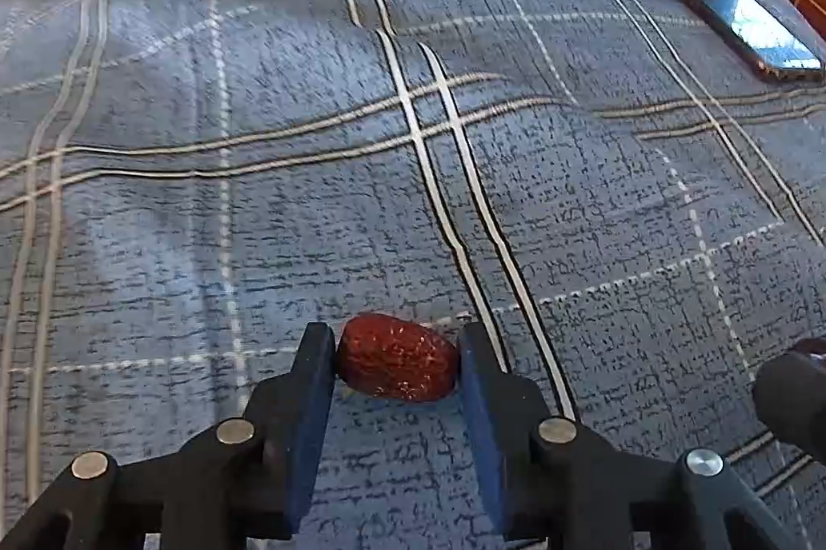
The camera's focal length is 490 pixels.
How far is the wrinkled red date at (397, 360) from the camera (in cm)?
11.5
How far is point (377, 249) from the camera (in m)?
0.149
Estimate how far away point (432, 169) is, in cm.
17.0
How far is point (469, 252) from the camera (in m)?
0.151
